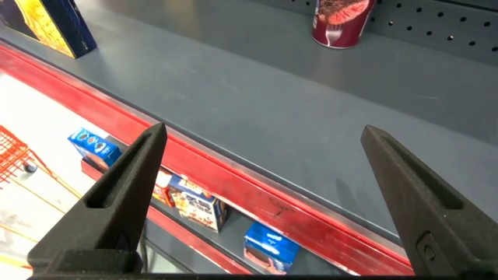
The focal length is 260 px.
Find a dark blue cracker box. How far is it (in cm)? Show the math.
Position in the image: (270, 250)
Edges: (244, 236), (292, 263)
Apparent size = √((292 − 244)² + (263 − 236)²) = 55 px
True size ≈ 9.8 cm
Distance from the camera = focal length × true size ÷ apparent size = 260 × 9.8 ÷ 55 = 46.3 cm
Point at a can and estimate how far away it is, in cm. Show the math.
Position in the image: (341, 15)
Edges: (313, 24), (365, 24)
Apparent size = 365 − 313 = 52 px
True size ≈ 7.1 cm
Distance from the camera = focal length × true size ÷ apparent size = 260 × 7.1 ÷ 52 = 35.5 cm
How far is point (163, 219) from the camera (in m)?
0.654
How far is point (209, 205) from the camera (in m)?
0.542
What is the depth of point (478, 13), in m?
0.342
